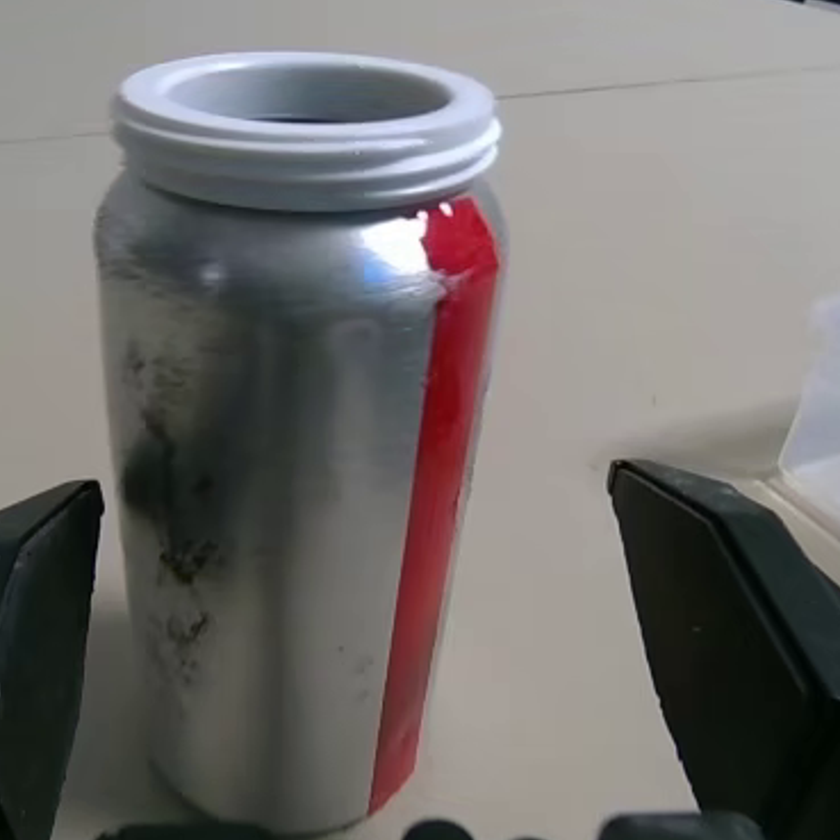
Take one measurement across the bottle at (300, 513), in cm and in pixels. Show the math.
Real size: about 12.1 cm
Opposite edges: (300, 53), (300, 834)
Size in pixels = 834 - 53 = 781 px
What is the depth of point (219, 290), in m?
0.098
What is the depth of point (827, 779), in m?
0.078
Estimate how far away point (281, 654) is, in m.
0.127
